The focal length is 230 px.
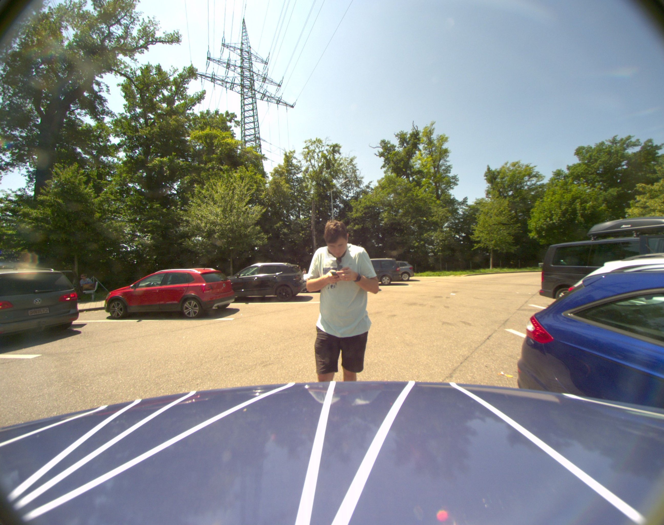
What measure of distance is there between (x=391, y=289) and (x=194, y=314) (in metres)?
9.78

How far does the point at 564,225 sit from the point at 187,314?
1316 inches

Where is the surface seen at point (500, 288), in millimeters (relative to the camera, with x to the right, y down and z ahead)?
(9165, 1261, 12786)

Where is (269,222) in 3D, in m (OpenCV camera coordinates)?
(-7.07, -4.74, 25.83)

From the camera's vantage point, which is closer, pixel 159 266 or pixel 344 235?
pixel 159 266

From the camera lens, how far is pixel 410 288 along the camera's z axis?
45.8 ft

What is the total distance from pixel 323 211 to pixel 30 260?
80.4 ft

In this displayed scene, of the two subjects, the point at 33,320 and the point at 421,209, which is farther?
the point at 421,209

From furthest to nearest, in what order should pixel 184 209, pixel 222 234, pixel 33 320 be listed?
pixel 184 209
pixel 222 234
pixel 33 320

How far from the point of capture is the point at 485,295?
10.1 metres

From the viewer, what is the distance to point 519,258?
36235 mm

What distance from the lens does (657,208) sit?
1346 cm

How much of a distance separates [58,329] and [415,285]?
15235 mm

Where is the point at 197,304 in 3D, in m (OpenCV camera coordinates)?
(-3.91, 1.15, 6.73)

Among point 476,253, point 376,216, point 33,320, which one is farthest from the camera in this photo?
point 476,253

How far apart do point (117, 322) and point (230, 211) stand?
1329 centimetres

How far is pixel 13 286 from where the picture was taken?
502 cm

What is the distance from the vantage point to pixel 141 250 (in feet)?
65.2

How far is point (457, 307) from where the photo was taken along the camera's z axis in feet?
26.4

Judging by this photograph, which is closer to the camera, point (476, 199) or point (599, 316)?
point (599, 316)

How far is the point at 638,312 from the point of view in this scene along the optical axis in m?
1.33

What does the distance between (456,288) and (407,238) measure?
14.5 meters

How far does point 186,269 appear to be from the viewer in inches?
815
